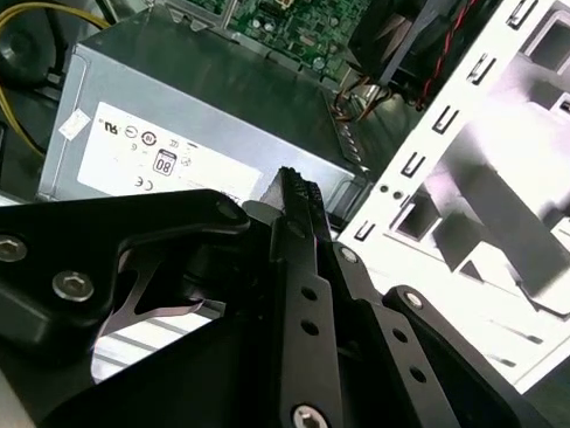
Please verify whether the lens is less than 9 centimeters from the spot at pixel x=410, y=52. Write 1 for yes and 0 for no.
0
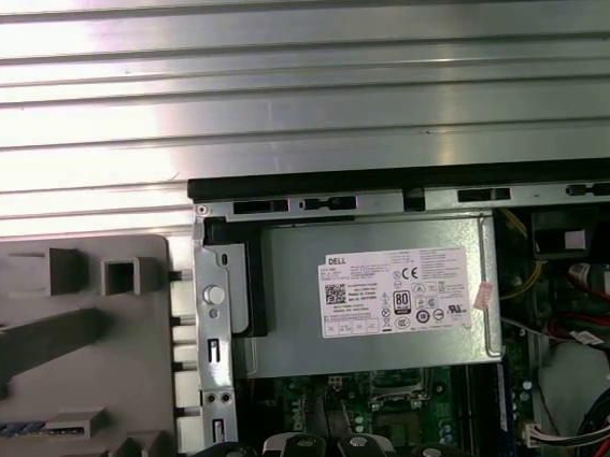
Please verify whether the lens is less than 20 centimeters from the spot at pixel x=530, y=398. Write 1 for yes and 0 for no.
0
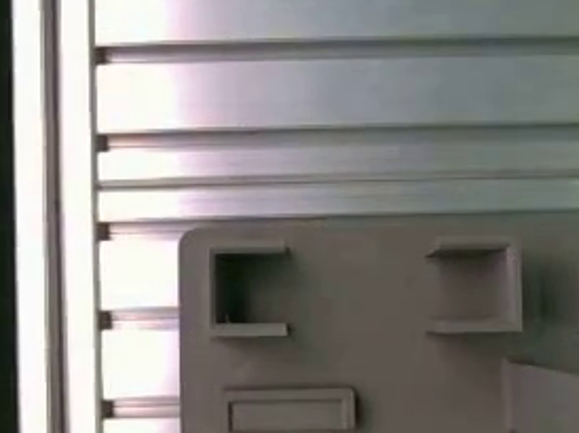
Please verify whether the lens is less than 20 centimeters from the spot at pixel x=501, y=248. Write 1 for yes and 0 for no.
0
